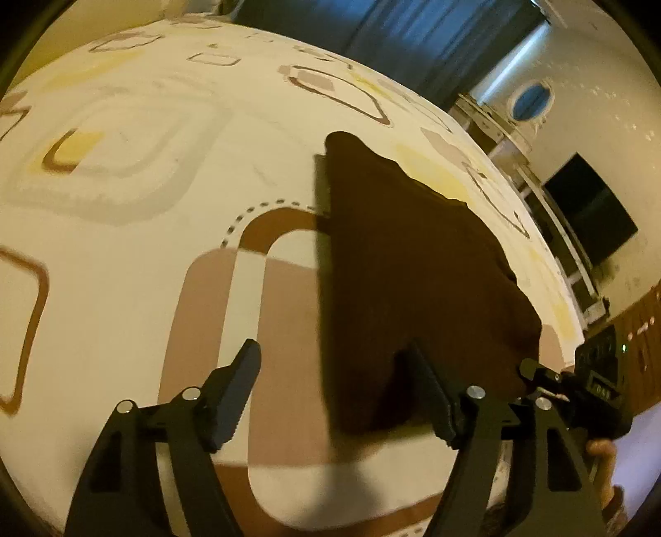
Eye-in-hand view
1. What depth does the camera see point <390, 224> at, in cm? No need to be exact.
18
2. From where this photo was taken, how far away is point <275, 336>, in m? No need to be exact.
0.14
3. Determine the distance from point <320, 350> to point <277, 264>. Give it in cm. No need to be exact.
6
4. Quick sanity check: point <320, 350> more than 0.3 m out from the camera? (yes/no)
No.
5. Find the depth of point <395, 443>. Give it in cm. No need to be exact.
13
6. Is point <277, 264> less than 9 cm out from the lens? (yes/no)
No.
